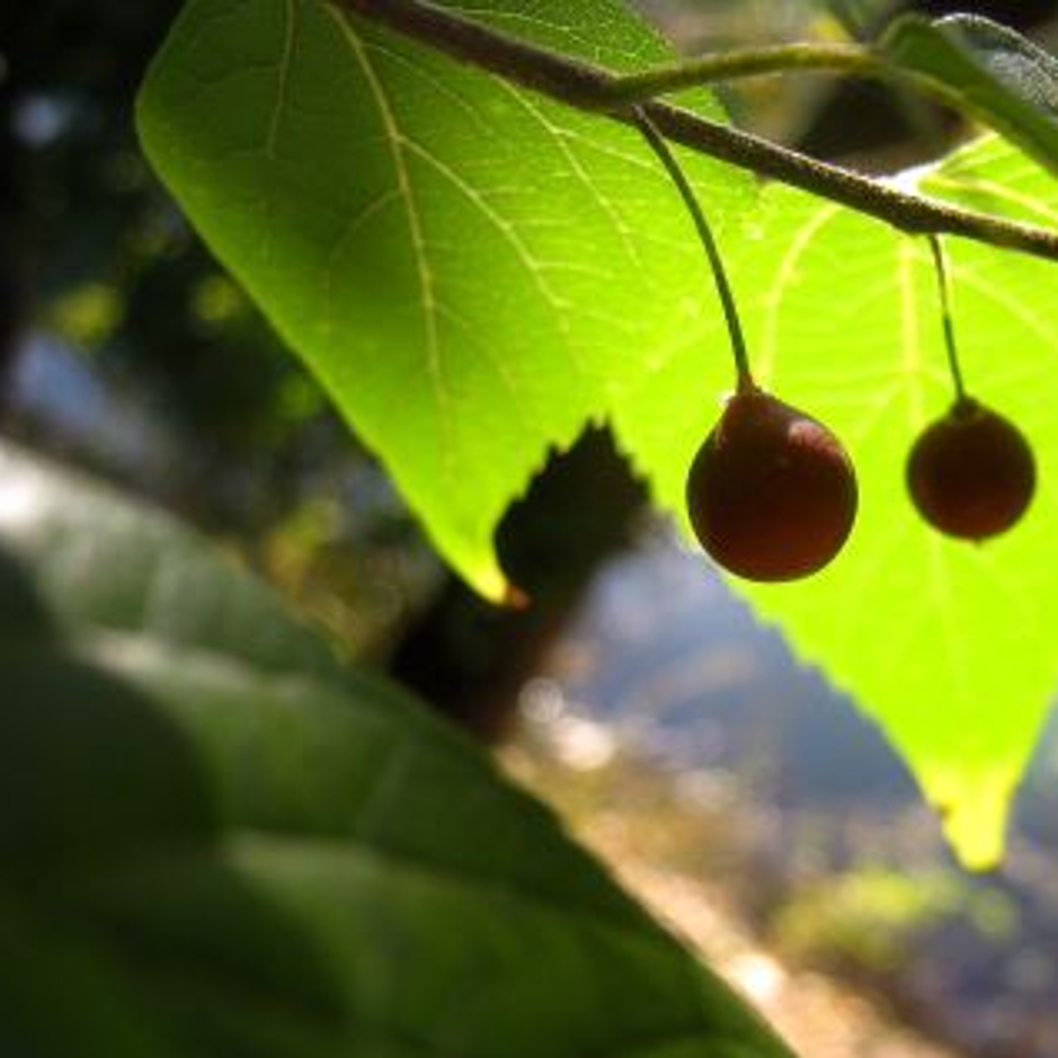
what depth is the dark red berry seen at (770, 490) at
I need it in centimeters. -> It's roughly 12.2 centimeters from the lens.
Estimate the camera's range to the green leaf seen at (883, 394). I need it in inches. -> 5.9 inches, roughly.
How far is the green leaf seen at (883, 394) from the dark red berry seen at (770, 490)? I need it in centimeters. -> Around 2.9 centimeters.
